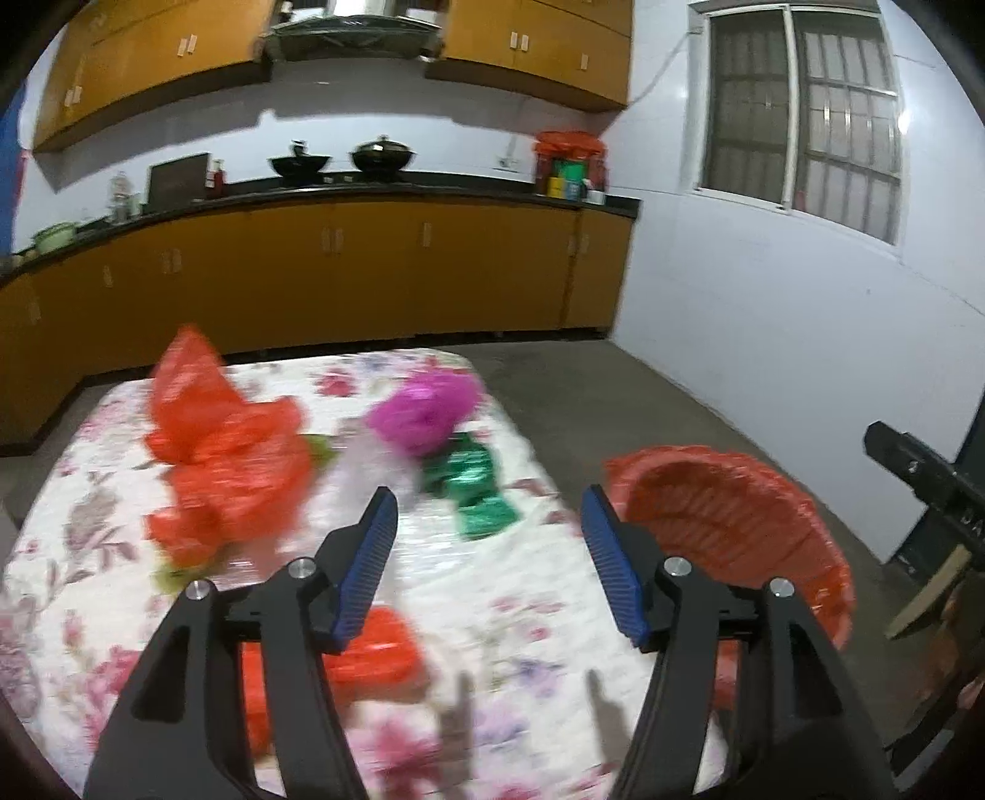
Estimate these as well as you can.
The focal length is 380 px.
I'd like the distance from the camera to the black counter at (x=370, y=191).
I'd say 133.7 centimeters.

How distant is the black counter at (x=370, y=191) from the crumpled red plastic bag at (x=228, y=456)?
About 148.6 centimeters.

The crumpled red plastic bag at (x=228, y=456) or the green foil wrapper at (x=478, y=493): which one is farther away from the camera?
The green foil wrapper.

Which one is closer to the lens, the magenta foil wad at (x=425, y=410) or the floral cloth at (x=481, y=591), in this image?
Looks like the floral cloth.

